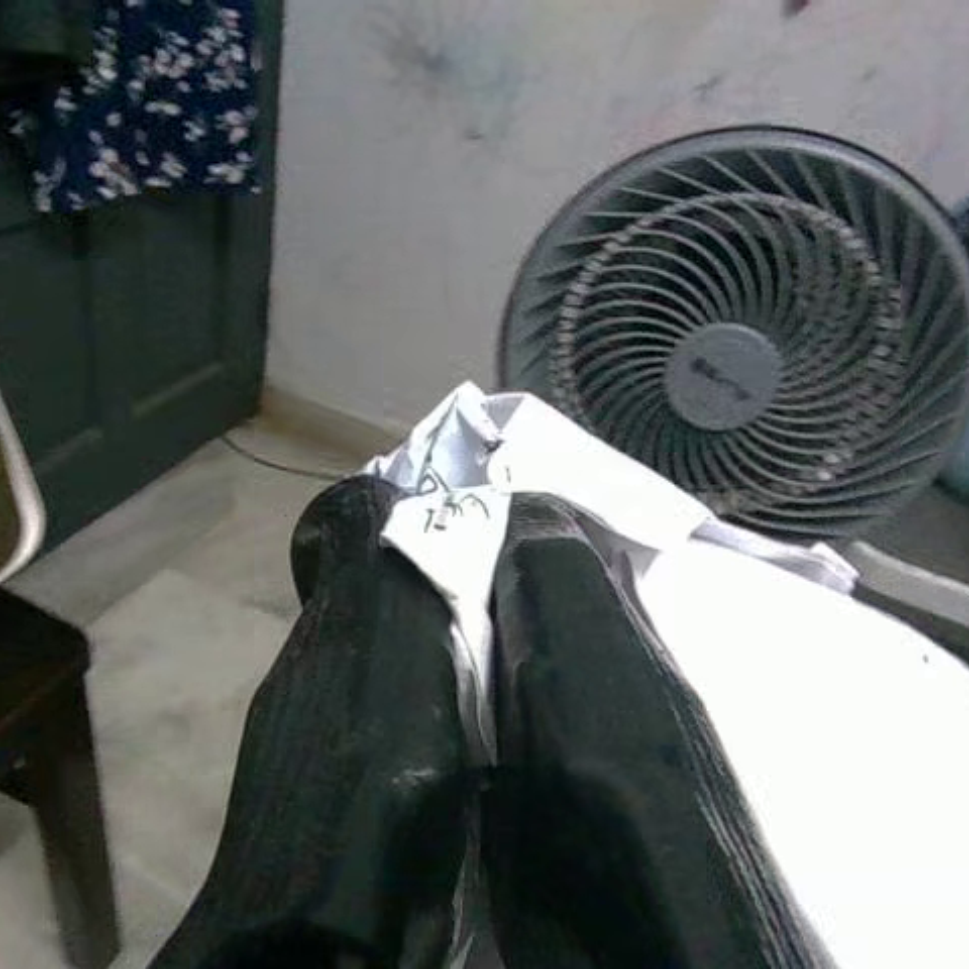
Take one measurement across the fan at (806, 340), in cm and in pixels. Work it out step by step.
Actual span ~ 24.5 cm
Endpoints: (574, 199), (960, 433)
Span in the image = sqrt((960 - 574)**2 + (433 - 199)**2) = 451 px
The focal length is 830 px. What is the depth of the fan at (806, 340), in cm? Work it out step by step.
Depth = focal length * actual span / span in the image = 830 * 24.5 / 451 = 45.1 cm
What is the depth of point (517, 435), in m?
0.097
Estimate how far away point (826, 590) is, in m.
0.107
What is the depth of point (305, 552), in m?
0.087
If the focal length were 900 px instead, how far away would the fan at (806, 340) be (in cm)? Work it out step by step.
Depth = focal length * actual span / span in the image = 900 * 24.5 / 451 = 48.9 cm
